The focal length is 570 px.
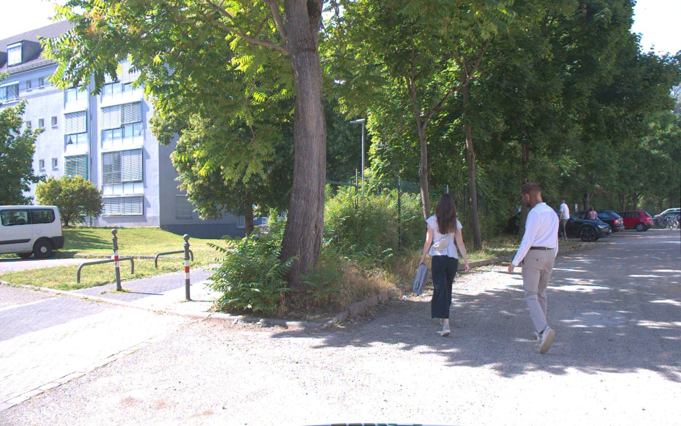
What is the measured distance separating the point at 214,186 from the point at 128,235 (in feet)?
38.9

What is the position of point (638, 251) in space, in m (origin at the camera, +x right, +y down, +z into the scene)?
(9.60, 1.31, 18.82)

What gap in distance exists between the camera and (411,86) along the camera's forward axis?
1373cm

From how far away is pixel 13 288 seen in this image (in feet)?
37.5

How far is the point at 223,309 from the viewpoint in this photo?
27.1 feet

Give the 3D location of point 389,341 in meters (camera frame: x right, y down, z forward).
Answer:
(0.51, 1.48, 6.74)

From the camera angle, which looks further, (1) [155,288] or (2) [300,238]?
(1) [155,288]

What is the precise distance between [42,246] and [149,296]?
14.4 meters

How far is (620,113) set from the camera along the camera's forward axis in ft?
61.0

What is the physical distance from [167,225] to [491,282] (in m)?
30.8

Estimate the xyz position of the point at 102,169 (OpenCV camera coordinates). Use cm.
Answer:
(-1753, -271, 4117)

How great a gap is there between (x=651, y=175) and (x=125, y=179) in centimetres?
4498

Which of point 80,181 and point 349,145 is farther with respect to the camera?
point 80,181

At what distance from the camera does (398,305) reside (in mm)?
8852

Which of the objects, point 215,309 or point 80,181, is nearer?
point 215,309

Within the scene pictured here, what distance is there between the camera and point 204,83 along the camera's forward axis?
8021 millimetres

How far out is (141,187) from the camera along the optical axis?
3910 centimetres

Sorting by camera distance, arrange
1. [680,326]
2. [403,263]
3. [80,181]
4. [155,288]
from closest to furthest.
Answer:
[680,326] < [155,288] < [403,263] < [80,181]

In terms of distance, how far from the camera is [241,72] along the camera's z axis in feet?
34.7

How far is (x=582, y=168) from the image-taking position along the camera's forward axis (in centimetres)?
3662

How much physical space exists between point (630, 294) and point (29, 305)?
1001 cm

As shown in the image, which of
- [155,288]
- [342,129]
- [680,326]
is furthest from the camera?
[342,129]

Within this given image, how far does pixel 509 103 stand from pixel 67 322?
43.9ft
